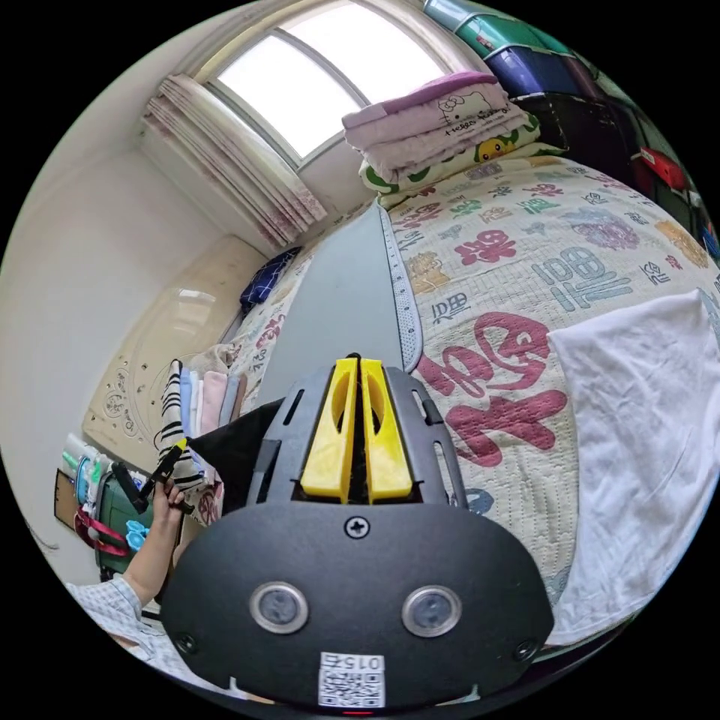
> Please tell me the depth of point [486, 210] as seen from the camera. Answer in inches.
Point [486, 210] sits about 17.3 inches away.
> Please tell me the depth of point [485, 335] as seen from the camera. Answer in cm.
Roughly 28.8 centimetres.
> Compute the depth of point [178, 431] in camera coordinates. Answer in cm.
Point [178, 431] sits about 42.6 centimetres away.
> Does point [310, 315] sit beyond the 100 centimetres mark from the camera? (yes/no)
No
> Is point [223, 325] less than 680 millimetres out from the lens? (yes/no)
No
